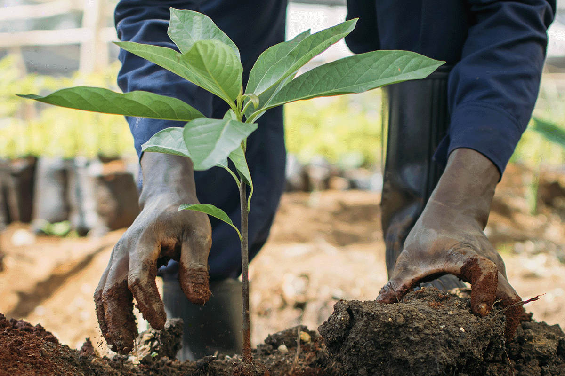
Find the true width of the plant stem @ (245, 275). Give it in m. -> About 0.006 metres, judging by the image.
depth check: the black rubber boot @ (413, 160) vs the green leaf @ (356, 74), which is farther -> The black rubber boot is further away.
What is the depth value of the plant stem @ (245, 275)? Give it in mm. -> Close to 508 millimetres.
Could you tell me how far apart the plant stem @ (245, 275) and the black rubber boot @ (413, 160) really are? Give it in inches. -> It's about 16.6 inches.
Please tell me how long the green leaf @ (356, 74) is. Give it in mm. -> Roughly 147 millimetres at its longest.
